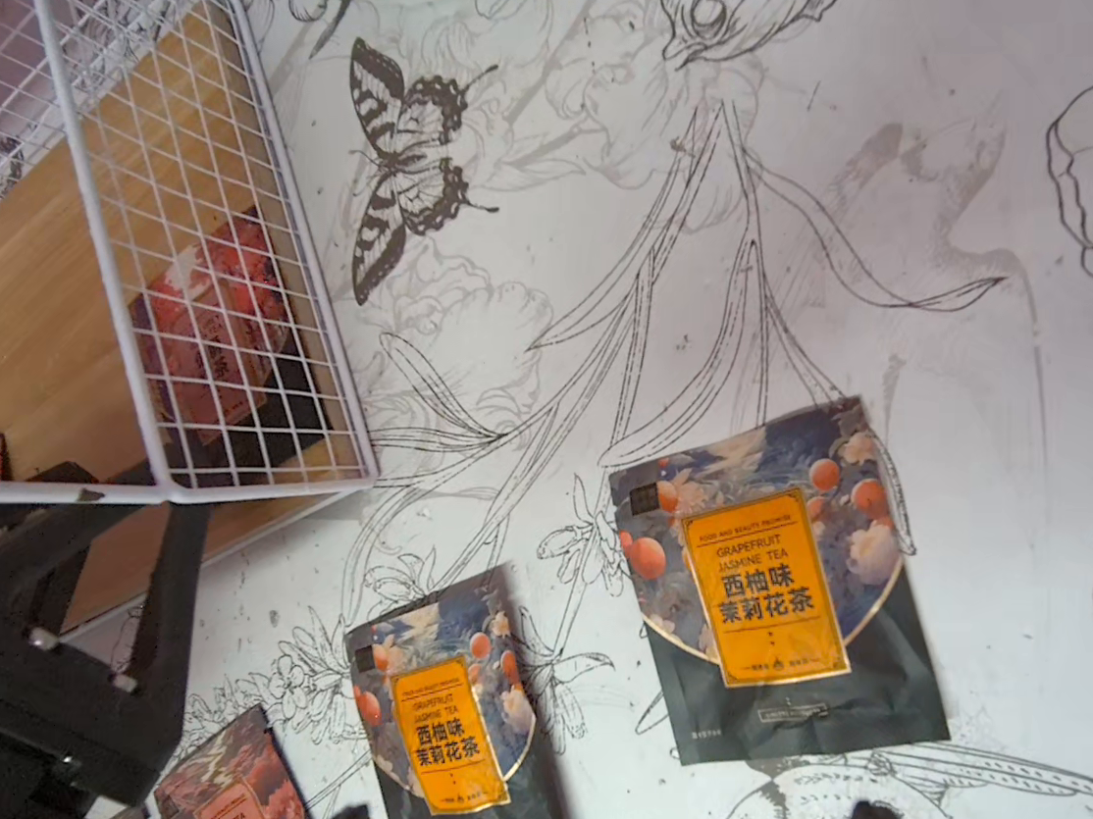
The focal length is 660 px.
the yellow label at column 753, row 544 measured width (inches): 1.4
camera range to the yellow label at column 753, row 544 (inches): 7.7
